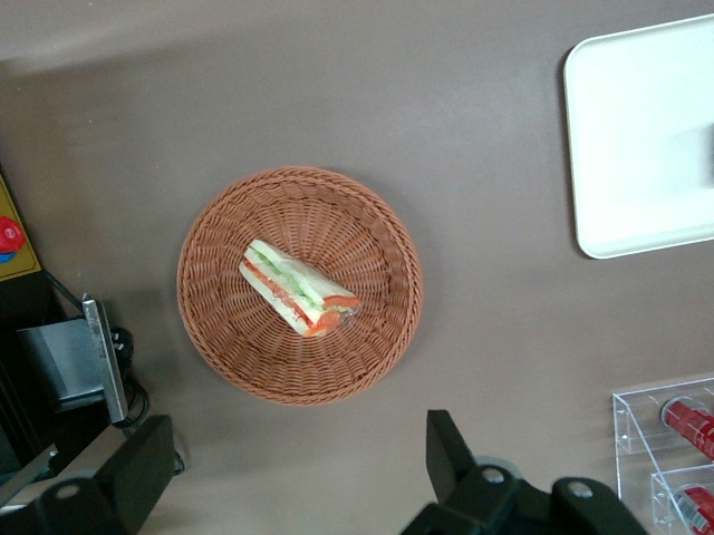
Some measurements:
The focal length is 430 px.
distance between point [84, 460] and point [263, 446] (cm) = 26.7
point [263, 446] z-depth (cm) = 62.0
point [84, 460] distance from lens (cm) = 62.9
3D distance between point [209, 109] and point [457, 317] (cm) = 41.2
